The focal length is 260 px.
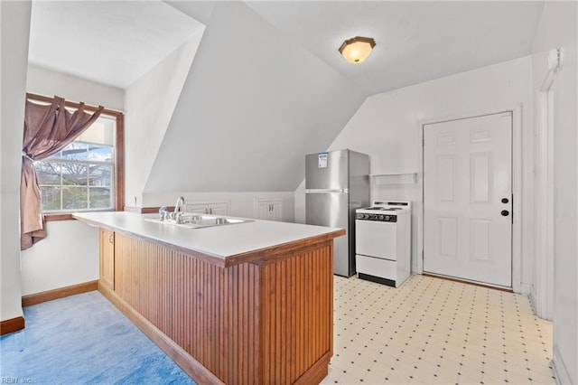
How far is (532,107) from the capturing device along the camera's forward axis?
2740 mm

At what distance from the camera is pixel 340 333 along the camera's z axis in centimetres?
210

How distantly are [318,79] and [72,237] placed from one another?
327cm

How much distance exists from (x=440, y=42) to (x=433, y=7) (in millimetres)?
606

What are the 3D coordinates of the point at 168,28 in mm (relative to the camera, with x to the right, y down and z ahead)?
(-947, -1288, 2080)

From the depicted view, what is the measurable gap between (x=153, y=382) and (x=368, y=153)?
11.7ft

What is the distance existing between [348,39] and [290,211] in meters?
3.13

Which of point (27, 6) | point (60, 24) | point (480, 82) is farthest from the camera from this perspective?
point (480, 82)

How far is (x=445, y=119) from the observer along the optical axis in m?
3.31

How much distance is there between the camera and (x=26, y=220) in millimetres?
2480

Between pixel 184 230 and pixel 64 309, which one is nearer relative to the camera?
pixel 184 230

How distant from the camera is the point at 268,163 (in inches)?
155

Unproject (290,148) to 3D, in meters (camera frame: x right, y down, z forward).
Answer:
(0.02, -0.66, 3.97)

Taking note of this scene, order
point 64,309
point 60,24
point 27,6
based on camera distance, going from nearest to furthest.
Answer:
point 27,6, point 60,24, point 64,309

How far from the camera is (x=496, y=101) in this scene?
3.00 meters

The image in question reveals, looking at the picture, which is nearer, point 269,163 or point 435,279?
point 435,279

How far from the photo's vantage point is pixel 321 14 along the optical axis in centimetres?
216

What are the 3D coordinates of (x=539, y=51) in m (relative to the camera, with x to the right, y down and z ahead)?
(2.21, -1.24, 2.33)

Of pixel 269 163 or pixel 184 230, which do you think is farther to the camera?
pixel 269 163

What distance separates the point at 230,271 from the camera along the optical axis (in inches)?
53.6

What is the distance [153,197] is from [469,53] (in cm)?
382

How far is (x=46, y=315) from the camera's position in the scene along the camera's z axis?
241 cm

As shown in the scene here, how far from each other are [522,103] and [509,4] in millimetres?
1208
